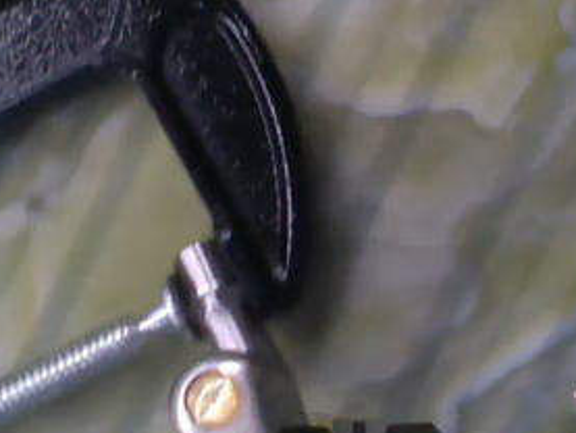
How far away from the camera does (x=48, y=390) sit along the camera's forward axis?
32.8 cm

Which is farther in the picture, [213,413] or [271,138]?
[271,138]

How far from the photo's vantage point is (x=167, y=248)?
1.079ft

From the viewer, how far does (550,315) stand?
0.316 m

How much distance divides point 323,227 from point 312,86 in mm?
48

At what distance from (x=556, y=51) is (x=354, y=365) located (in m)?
0.127

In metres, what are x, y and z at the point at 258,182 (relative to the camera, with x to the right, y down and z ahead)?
(-0.009, -0.011, 0.306)

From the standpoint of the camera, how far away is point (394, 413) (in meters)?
0.325

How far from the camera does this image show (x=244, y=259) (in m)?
0.305

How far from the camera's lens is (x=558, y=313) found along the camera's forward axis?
31.5 centimetres

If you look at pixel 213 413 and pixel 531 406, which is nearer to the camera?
pixel 213 413

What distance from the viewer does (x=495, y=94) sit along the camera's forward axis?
310mm

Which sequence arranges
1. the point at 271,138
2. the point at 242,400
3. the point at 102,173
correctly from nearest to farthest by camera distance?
the point at 242,400 → the point at 271,138 → the point at 102,173

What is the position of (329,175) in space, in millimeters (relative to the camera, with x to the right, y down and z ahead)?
(14, -14, 320)

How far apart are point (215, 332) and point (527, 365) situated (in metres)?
0.107

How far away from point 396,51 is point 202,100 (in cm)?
6.7

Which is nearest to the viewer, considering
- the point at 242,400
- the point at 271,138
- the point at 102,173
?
the point at 242,400

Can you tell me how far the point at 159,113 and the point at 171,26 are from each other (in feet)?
0.095

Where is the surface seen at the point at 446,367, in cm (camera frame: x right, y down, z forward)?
(5.4, 5.2, 32.2)

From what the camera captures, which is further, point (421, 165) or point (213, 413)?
point (421, 165)

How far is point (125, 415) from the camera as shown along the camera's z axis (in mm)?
337

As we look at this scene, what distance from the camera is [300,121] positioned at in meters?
0.319

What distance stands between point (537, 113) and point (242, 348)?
12.4cm
